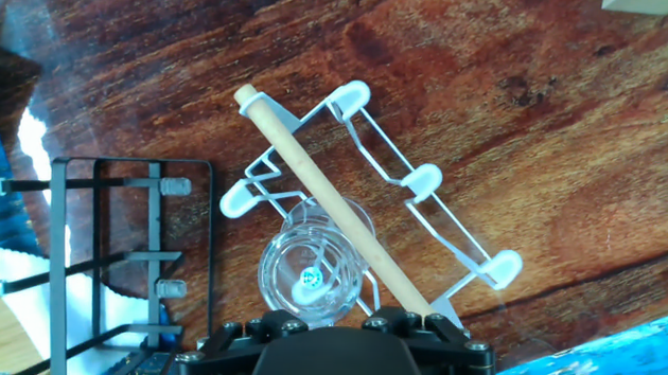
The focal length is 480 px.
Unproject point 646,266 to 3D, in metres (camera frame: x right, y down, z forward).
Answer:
(0.314, 0.079, 0.479)

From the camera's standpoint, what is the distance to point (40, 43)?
1.698 ft

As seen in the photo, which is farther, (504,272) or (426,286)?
(426,286)

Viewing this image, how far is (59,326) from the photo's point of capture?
0.34m

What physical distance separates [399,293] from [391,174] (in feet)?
0.67

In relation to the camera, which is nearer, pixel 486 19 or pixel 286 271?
pixel 286 271

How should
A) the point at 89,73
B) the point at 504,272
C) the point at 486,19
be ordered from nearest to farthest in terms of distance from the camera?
1. the point at 504,272
2. the point at 486,19
3. the point at 89,73

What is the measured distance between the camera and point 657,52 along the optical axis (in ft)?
1.55

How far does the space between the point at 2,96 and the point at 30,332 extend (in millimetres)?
253

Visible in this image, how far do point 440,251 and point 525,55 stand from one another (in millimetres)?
215

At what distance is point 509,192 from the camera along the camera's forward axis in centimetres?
48.7

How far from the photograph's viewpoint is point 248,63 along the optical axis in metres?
0.50

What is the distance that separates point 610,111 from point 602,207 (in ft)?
0.31

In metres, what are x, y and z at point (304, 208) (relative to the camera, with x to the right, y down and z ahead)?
(-0.030, 0.021, 0.486)

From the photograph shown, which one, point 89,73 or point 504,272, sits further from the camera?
point 89,73

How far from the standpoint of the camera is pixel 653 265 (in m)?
0.48

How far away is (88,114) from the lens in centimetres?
51.6

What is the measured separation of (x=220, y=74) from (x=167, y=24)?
2.98 inches

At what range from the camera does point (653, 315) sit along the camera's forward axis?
0.48m

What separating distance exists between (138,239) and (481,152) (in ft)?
1.22

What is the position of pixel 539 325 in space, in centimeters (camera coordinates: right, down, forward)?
(21.0, 14.2, 49.0)

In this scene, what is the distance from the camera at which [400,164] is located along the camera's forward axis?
49.4 cm

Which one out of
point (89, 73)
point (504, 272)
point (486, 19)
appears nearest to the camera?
point (504, 272)
